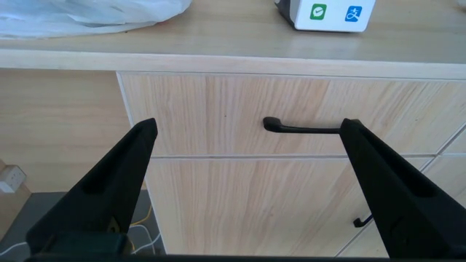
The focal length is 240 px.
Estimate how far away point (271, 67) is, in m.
0.239
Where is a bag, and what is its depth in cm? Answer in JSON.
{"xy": [33, 18], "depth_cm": 22.8}
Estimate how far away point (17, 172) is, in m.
1.016
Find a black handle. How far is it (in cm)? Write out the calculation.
Pixel: (274, 126)
Endpoints: (263, 122), (327, 133)
Apparent size = sqrt((327 - 263)^2 + (133 - 122)^2) = 65 px
Real size ≈ 8.2 cm
Distance from the camera = focal length * real size / apparent size = 240 * 8.2 / 65 = 30.3 cm
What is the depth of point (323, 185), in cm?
39.9
